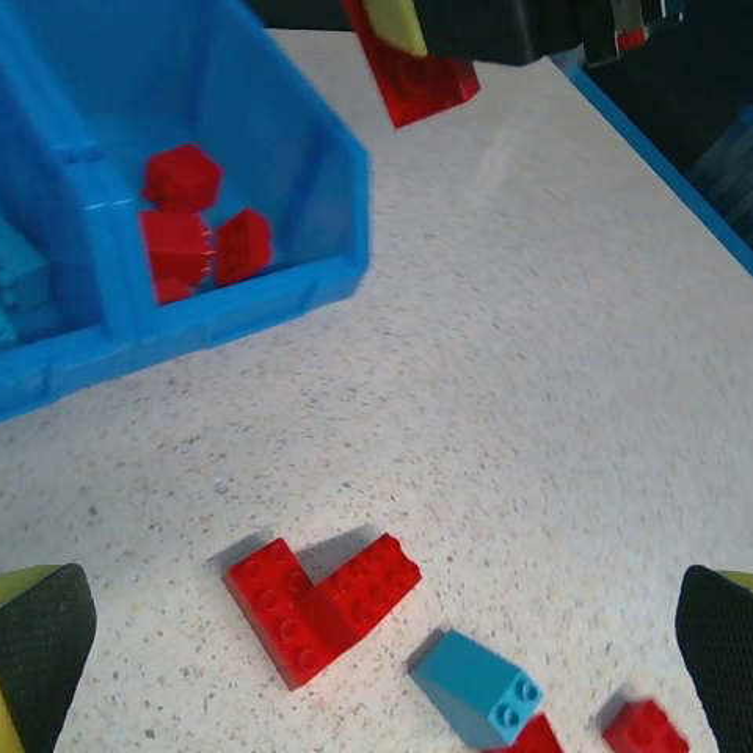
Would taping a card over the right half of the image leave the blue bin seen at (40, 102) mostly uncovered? yes
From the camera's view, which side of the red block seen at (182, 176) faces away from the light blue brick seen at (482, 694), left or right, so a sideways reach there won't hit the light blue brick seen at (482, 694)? left
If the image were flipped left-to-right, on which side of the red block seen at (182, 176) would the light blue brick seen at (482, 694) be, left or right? left
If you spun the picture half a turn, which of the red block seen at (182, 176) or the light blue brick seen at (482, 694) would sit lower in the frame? the red block
